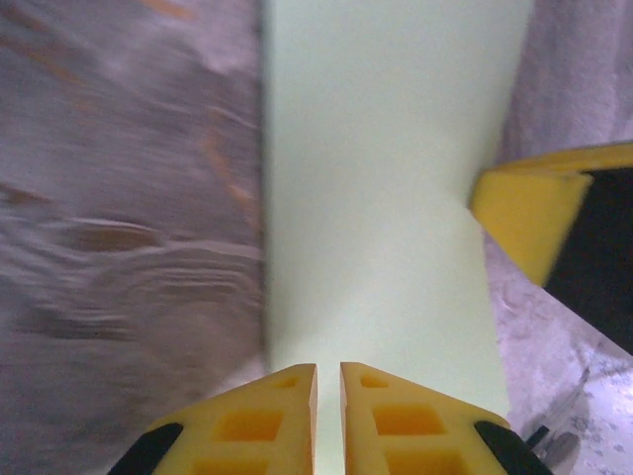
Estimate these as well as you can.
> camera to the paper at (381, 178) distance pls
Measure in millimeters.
About 101 millimeters from the camera.
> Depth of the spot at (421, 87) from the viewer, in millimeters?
About 99 millimeters from the camera.
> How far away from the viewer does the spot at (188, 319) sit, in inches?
3.1 inches or so.
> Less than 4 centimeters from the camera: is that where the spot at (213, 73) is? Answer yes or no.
No.
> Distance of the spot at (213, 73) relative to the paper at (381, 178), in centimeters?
~5.1 centimeters
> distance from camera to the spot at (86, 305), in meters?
Around 0.064 meters.
